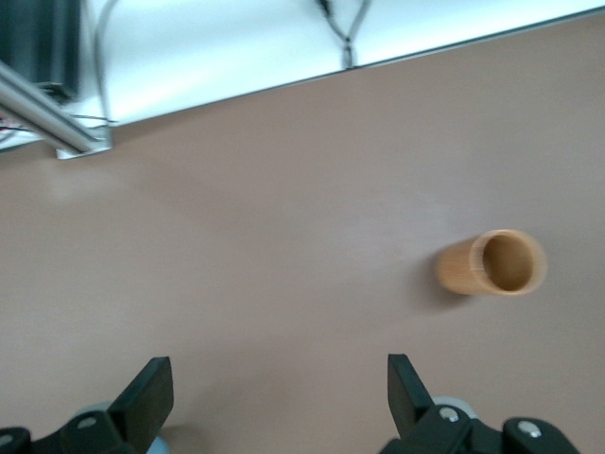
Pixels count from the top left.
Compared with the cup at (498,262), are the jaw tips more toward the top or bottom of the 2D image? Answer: The jaw tips are closer to the bottom edge than the cup at (498,262).
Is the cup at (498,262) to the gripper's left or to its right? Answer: Right, I think.
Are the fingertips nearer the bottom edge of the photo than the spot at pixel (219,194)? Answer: Yes.
